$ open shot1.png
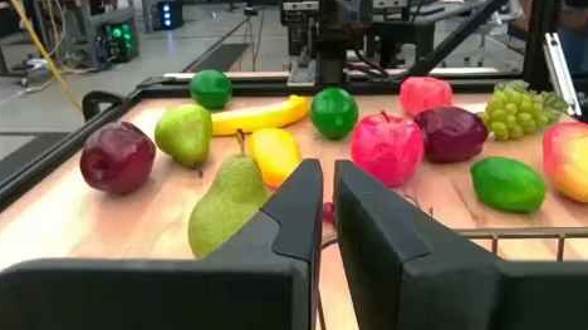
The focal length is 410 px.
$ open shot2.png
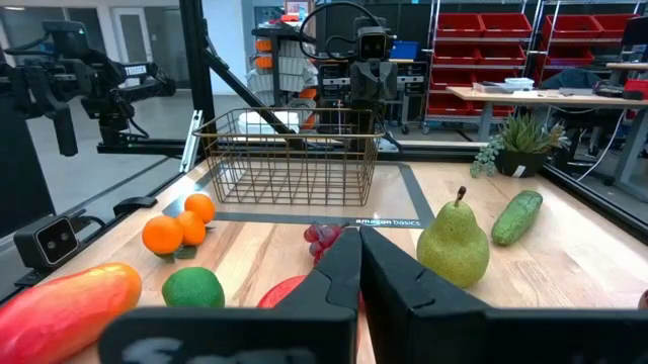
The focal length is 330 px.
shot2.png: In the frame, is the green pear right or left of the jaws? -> right
